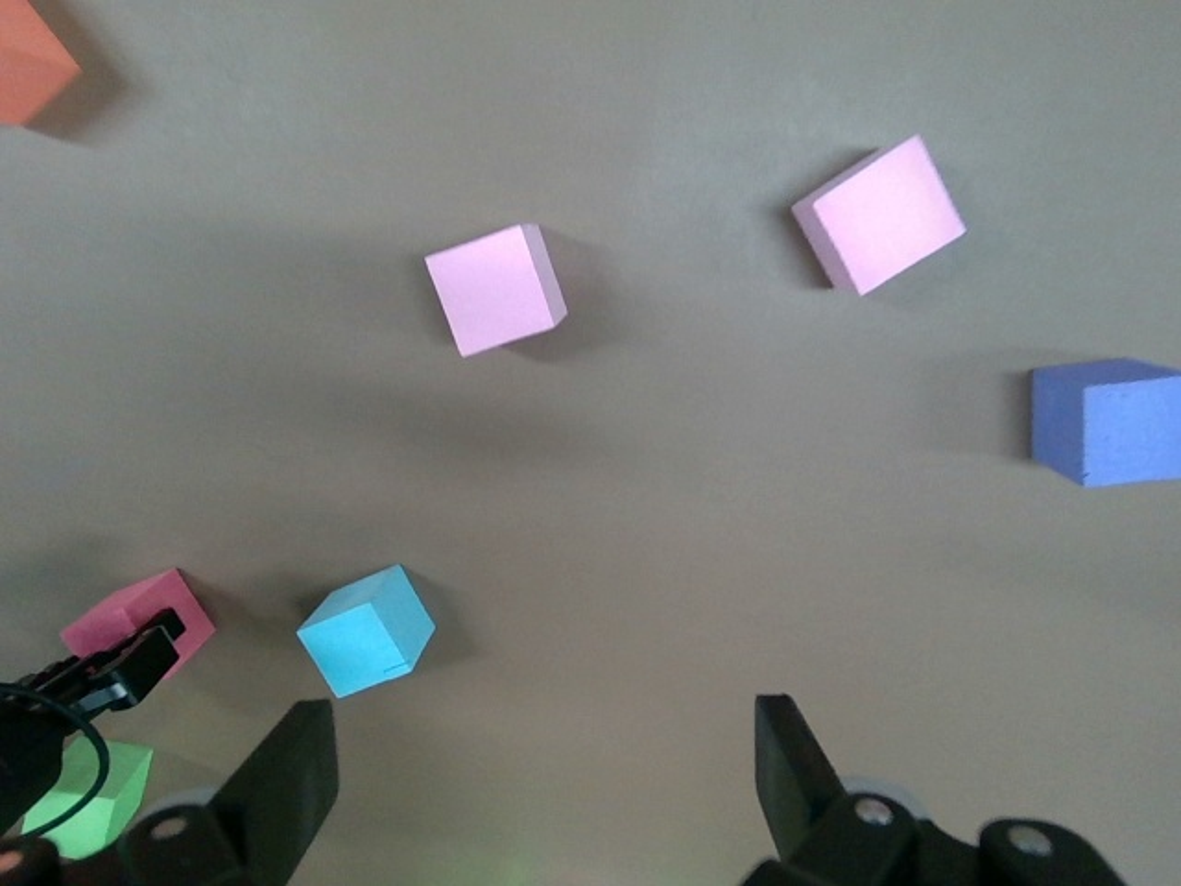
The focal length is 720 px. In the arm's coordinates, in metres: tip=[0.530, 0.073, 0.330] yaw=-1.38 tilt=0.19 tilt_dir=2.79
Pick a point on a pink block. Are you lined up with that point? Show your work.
Pink block: at (888, 213)
Spot straight below the gripper: (622, 399)
Gap right in the picture: about 0.146 m
Gap up in the picture: about 0.116 m
Picture right, in the arm's axes = (cos(yaw), sin(yaw)) = (cos(-1.38), sin(-1.38)) = (0.190, -0.982)
Picture up, in the arm's axes = (-sin(yaw), cos(yaw)) = (0.982, 0.190)
Move = gap right * picture right + gap up * picture up = 0.146 * (0.190, -0.982) + 0.116 * (0.982, 0.190) = (0.142, -0.121) m
Goal = tip + move = (0.530, 0.073) + (0.142, -0.121) = (0.672, -0.048) m
Length of the move = sqrt(0.142^2 + (-0.121)^2) = 0.187 m
Lined up (within 0.02 m)? 0.187 >= 0.02, so no
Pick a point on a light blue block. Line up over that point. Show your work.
Light blue block: at (366, 635)
Spot straight below the gripper: (622, 399)
Gap right in the picture: about -0.169 m
Gap up in the picture: about -0.151 m
Picture right, in the arm's axes = (cos(yaw), sin(yaw)) = (cos(-1.38), sin(-1.38)) = (0.190, -0.982)
Picture up, in the arm's axes = (-sin(yaw), cos(yaw)) = (0.982, 0.190)
Move = gap right * picture right + gap up * picture up = -0.169 * (0.190, -0.982) + (-0.151) * (0.982, 0.190) = (-0.180, 0.137) m
Goal = tip + move = (0.530, 0.073) + (-0.180, 0.137) = (0.350, 0.210) m
Length of the move = sqrt((-0.180)^2 + 0.137^2) = 0.226 m
Lined up already (within 0.02 m)? 0.226 >= 0.02, so no
